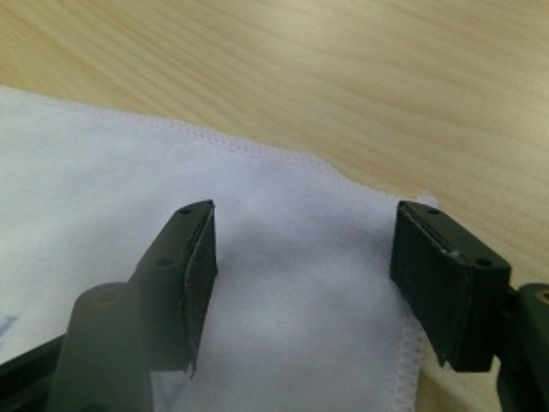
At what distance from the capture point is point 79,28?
0.172 metres

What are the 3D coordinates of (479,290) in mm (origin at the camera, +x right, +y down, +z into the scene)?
(37, 15, 67)

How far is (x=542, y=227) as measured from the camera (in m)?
0.114

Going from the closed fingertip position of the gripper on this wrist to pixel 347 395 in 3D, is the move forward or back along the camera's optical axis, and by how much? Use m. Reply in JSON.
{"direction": "back", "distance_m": 0.019}

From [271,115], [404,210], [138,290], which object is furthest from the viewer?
[271,115]

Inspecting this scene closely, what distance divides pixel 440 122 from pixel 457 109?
1.0 centimetres

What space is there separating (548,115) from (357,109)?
68 mm

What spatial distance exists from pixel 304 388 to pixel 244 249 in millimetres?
41

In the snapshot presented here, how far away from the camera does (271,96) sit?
145 mm

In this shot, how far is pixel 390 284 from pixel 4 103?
0.162 meters

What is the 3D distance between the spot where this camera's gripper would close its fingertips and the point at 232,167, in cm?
3.6

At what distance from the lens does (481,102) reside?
13.9 centimetres

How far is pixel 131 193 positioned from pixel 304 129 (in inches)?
2.55

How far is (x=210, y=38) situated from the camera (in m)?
0.164

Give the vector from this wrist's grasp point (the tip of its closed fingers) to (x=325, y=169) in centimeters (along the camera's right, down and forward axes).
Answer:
(0.9, -2.1, 1.5)

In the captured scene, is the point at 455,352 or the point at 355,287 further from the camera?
the point at 355,287

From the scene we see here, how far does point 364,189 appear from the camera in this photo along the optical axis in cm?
12.3

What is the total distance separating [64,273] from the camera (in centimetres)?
10.4

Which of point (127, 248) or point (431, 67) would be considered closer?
point (127, 248)

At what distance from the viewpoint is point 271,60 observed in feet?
0.508

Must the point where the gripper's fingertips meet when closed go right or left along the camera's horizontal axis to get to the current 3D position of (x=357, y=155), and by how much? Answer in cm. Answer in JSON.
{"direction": "right", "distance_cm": 2.1}

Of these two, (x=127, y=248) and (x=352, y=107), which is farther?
(x=352, y=107)

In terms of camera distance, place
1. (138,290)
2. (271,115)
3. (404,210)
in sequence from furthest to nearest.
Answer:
1. (271,115)
2. (404,210)
3. (138,290)

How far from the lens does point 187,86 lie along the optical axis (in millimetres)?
150

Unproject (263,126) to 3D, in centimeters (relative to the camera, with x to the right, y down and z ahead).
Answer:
(-0.4, -3.0, 13.8)

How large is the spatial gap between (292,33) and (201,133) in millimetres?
65

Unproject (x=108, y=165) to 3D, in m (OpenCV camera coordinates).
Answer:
(-0.059, -0.014, 0.132)
